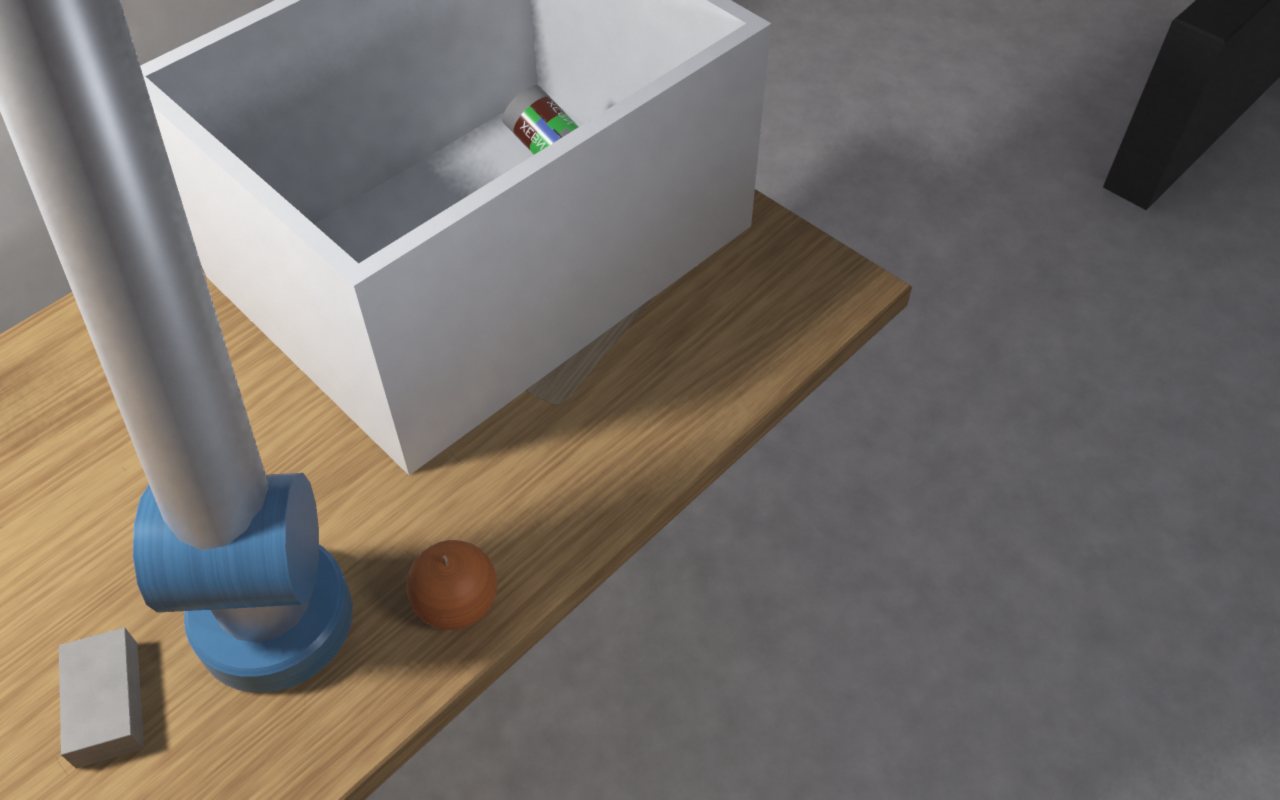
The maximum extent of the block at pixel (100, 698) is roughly 8.6 cm.
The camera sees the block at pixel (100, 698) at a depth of 78.2 cm.
